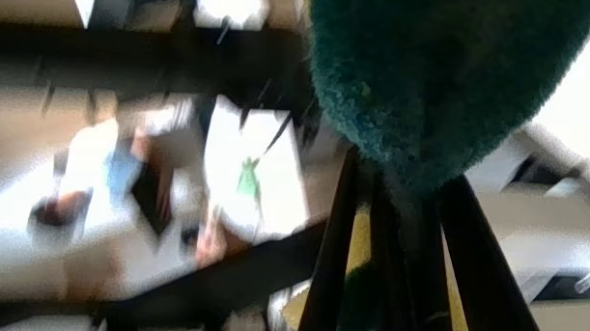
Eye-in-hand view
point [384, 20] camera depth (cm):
10.3
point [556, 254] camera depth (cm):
42.0
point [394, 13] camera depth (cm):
10.3
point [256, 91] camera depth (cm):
57.7
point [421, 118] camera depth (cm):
10.5
